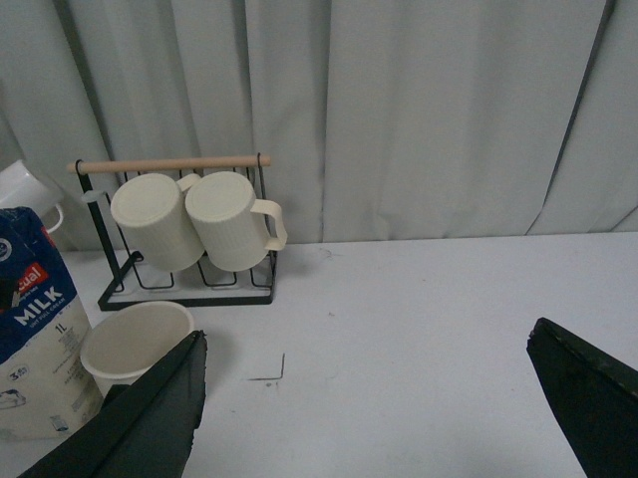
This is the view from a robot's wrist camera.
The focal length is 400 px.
How deep is the cup at pixel x=125, y=346 relative to the fingertips, in the gripper's pointing direction, in cm?
20.9

What's the sideways correction so the jaws line up with the cup at pixel x=125, y=346, in cm? Count right as positive.
-20.0

